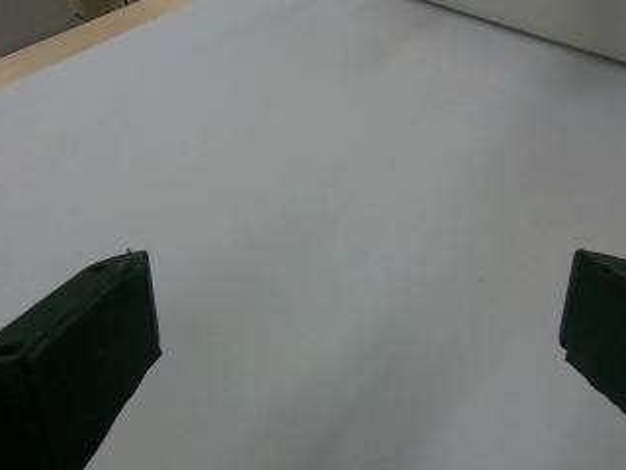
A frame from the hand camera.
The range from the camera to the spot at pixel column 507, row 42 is 33cm.
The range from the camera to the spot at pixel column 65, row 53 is 39cm.
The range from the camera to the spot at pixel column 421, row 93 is 30cm.
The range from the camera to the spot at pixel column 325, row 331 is 19cm.
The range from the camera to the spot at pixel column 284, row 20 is 37cm.
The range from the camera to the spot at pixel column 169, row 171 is 26cm.
